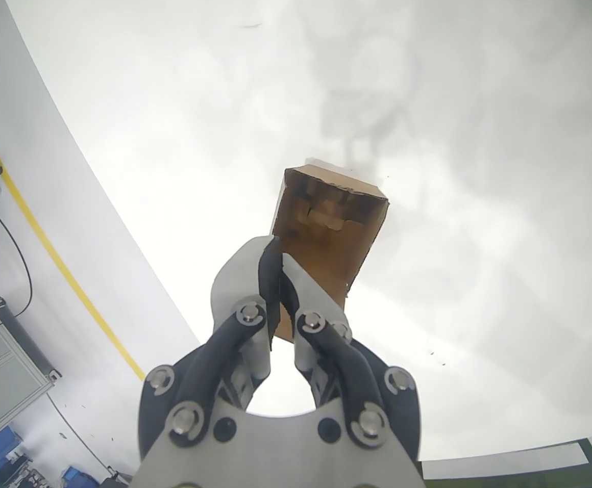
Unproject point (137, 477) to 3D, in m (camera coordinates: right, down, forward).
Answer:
(-0.035, 0.051, 0.045)

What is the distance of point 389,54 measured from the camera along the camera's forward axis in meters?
0.230

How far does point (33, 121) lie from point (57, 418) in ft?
11.745

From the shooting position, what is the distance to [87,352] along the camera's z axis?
5.650 feet

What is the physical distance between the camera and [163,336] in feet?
4.571

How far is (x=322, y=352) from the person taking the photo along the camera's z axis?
0.078m

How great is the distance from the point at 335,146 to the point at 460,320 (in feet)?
0.828

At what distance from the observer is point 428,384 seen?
0.329 m

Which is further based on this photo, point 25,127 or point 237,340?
point 25,127

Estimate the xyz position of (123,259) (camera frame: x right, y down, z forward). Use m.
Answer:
(-0.946, 0.081, 1.258)

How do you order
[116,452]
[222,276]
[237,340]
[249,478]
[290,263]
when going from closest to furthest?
[249,478]
[237,340]
[222,276]
[290,263]
[116,452]

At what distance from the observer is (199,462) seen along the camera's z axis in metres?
0.048

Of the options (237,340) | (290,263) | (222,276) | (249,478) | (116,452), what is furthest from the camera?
(116,452)

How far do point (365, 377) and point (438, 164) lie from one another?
0.817 ft

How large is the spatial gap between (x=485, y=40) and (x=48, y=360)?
3378 mm

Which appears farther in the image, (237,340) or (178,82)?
(178,82)

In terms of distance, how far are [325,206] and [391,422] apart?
0.222m

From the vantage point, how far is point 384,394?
0.069 meters

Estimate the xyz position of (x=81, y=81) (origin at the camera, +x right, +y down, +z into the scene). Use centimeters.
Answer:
(-28.5, -21.9, 29.8)

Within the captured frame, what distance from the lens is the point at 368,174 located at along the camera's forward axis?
26.7 cm

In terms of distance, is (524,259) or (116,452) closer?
(524,259)

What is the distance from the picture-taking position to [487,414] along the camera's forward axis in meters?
0.324

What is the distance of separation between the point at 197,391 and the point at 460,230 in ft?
0.958
